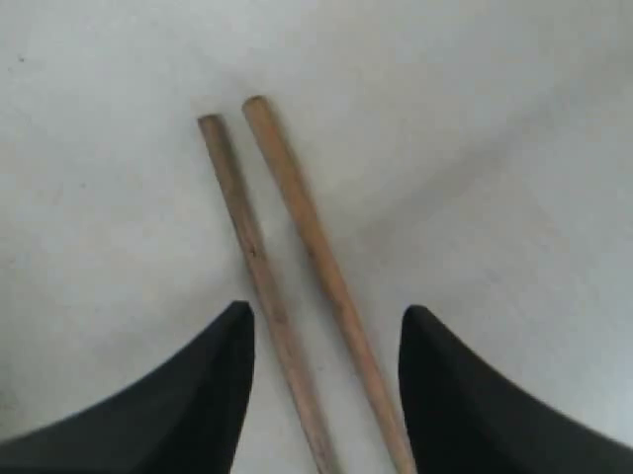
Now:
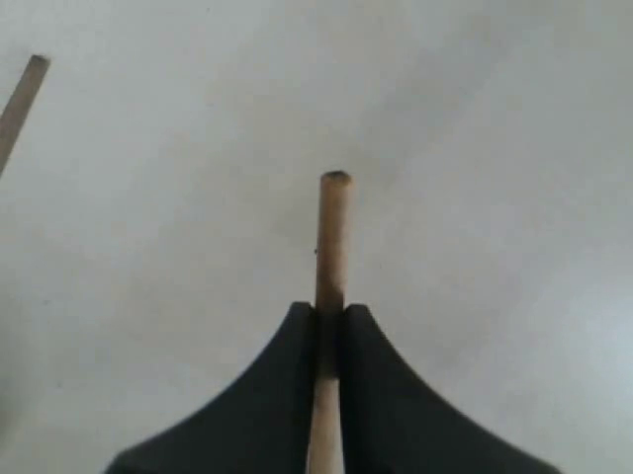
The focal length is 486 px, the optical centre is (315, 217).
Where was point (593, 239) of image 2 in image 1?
out of view
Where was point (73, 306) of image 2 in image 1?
[147, 325]
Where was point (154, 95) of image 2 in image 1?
[320, 99]
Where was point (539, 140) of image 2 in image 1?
out of view
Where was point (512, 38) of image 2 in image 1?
out of view
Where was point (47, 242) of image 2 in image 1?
[139, 245]
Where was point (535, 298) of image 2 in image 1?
out of view
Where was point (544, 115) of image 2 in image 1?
out of view
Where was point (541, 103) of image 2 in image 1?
out of view
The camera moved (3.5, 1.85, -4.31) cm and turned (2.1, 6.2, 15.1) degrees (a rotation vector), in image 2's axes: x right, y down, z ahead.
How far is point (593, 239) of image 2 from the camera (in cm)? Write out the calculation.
In image 1: out of view, so can't triangulate
Depth ≈ 22.4 cm
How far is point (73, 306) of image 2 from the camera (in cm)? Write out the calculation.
In image 1: (147, 325)
Lens distortion: small
With the camera's turn undone = (147, 325) rotated by (-2.1, -6.2, -15.1) degrees = (123, 398)
Shift in y = 398 - 306 = 92 px
Pixels from centre = 398 - 217 = 181 px
Depth = (focal length * move down - pixels from centre * move ahead) / shift = (486 * 1.85 - 181 * (-4.31)) / 92 = (899.1 - (-780.11)) / 92 = 1679.21 / 92 = 18.3 cm
